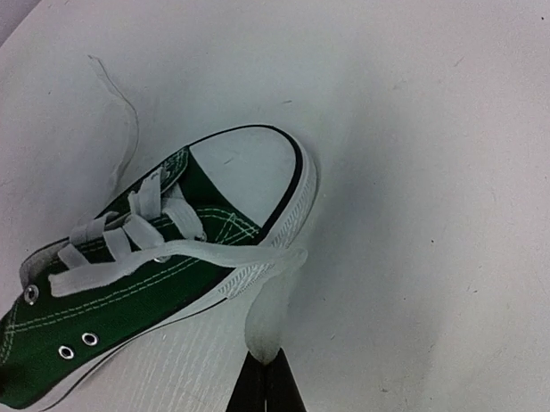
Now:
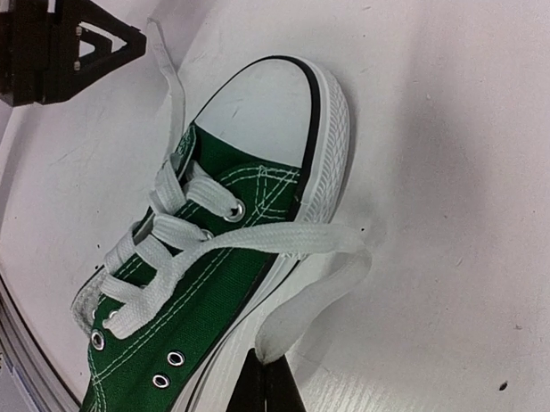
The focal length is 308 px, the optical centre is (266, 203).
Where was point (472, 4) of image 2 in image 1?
[386, 105]
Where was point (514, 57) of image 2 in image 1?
[413, 159]
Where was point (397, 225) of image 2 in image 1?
[281, 301]
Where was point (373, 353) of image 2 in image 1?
hidden
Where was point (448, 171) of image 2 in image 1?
[331, 260]
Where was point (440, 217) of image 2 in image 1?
[319, 298]
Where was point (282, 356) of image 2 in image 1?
on the gripper
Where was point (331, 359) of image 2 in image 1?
[221, 405]
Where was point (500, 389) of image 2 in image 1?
out of view
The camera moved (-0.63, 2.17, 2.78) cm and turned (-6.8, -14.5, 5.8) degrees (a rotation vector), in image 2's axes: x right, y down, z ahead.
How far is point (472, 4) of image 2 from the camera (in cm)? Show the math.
Same point in image 1: (386, 105)
Lens distortion: too large to triangulate
Depth ≈ 13.1 cm
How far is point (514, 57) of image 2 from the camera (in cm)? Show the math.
Same point in image 1: (413, 159)
Lens distortion: too large to triangulate
Depth ≈ 11.7 cm
